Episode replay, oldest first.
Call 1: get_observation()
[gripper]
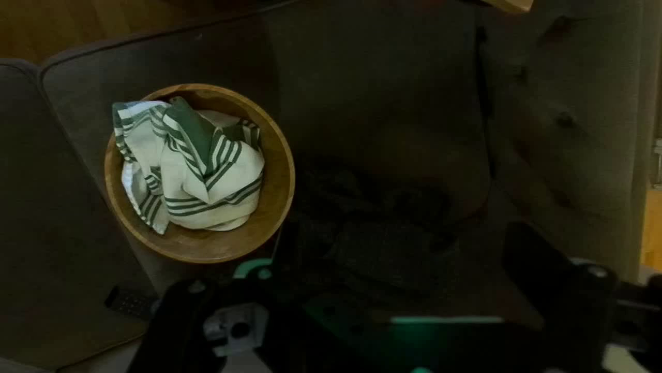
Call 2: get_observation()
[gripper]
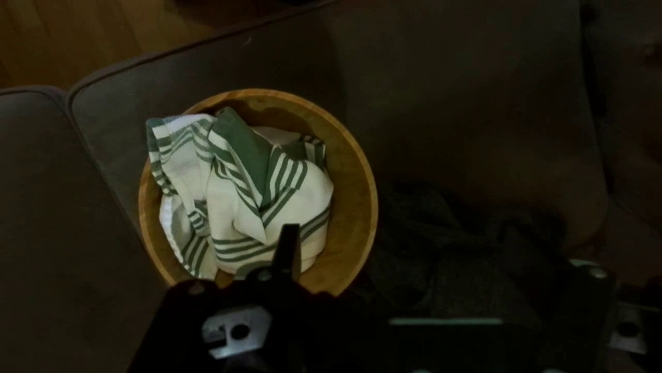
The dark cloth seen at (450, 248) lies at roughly 527 mm from the camera.
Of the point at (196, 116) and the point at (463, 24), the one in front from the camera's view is the point at (196, 116).
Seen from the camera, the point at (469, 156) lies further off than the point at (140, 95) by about 99 mm.
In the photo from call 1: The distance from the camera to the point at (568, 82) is 646 mm.
